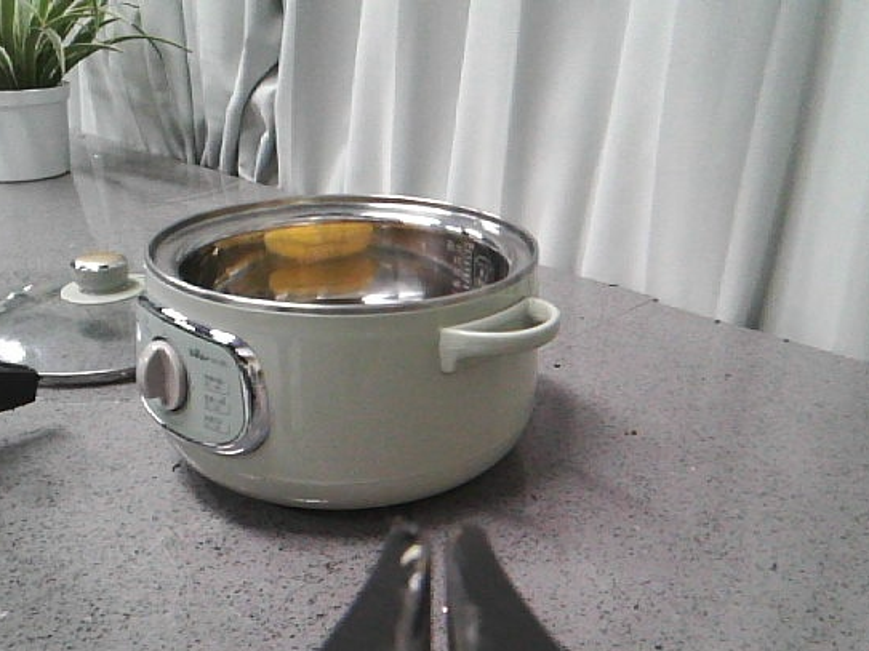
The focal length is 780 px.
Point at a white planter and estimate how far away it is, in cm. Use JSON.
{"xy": [12, 139], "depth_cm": 113.6}
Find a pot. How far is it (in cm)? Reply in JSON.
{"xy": [340, 359], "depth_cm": 39.1}
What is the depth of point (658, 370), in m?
0.632
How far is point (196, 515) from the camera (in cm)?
44.8
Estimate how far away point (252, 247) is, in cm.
53.7
